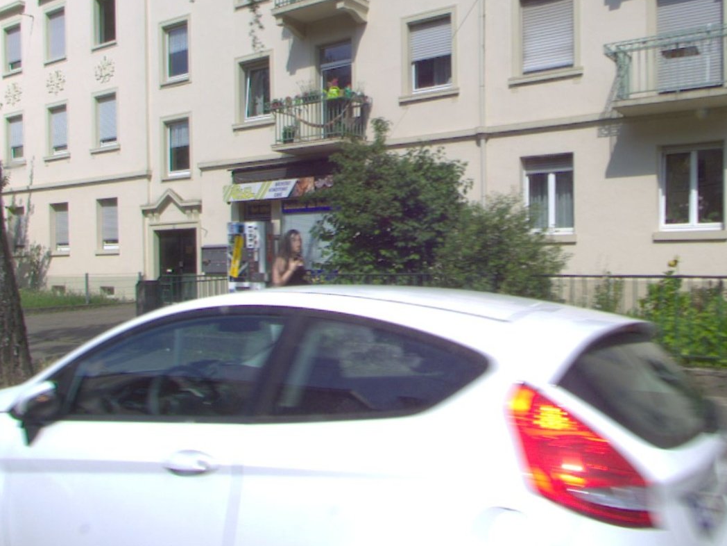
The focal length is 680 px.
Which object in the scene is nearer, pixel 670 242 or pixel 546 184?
pixel 670 242

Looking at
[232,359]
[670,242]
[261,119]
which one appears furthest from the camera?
[261,119]

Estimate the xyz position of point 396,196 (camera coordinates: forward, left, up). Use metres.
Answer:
(9.86, -0.49, 1.06)

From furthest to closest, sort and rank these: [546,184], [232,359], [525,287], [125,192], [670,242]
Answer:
[125,192]
[546,184]
[670,242]
[525,287]
[232,359]

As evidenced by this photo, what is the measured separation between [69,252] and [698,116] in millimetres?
20608

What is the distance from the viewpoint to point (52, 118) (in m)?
25.3

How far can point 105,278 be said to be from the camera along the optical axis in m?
23.3

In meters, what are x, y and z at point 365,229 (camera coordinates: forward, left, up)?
(9.62, -0.06, 0.59)

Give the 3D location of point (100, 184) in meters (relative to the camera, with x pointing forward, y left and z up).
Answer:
(23.45, 8.57, 2.80)

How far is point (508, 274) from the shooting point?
25.9 feet

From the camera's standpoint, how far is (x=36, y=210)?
2597cm

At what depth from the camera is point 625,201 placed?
499 inches

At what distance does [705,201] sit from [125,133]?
57.0 ft

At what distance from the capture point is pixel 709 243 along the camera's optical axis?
11743mm

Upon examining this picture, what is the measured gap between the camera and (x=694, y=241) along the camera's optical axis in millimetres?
11880

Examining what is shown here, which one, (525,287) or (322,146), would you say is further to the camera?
(322,146)

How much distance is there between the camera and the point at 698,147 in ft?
39.5

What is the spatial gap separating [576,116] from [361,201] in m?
5.94

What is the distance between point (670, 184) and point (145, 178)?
15747mm

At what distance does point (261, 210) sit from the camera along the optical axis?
19.1 meters

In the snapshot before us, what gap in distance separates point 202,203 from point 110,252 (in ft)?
15.1

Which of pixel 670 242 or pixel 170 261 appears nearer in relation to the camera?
pixel 670 242

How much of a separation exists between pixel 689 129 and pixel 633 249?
234 cm
